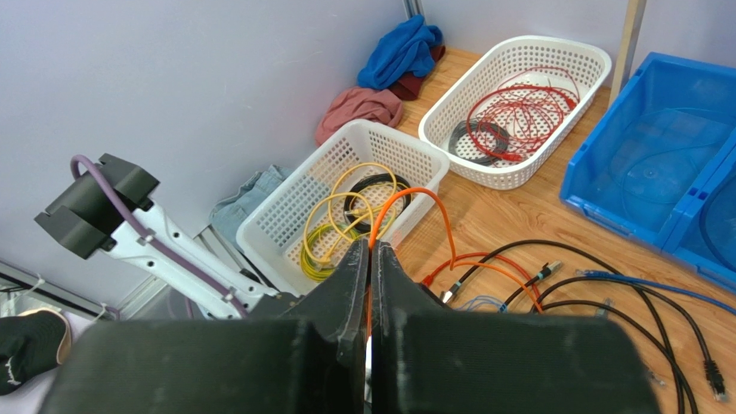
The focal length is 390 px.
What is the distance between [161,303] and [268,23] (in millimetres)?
626

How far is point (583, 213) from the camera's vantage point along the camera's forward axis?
59.3cm

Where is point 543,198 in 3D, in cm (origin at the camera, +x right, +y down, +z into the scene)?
(30.5, -1.4, 66.4)

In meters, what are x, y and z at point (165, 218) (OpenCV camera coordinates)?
(-0.195, 0.011, 0.369)

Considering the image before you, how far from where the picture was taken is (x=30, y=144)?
624 millimetres

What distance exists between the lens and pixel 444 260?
66.0 cm

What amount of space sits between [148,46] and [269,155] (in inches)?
13.23

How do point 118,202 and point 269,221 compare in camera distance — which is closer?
point 118,202

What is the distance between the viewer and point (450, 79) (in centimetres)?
93.4

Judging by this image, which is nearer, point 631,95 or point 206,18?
point 631,95

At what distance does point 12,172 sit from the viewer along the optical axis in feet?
2.051

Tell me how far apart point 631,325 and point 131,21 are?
891 mm

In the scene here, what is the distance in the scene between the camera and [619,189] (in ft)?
1.997

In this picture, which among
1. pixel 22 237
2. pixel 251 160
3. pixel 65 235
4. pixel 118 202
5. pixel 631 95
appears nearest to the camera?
pixel 65 235

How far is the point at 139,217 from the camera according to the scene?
0.357 meters

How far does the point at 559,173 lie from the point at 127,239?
65.8 cm

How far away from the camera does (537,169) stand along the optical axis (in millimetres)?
695

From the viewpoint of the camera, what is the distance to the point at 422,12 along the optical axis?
3.260ft

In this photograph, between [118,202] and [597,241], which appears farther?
[597,241]

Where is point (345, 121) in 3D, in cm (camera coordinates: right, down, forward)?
(-5.4, -19.9, 89.8)

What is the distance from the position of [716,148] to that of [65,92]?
101.5 centimetres

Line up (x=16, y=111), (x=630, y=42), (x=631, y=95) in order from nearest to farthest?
(x=630, y=42), (x=631, y=95), (x=16, y=111)

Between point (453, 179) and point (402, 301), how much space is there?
69.2 centimetres
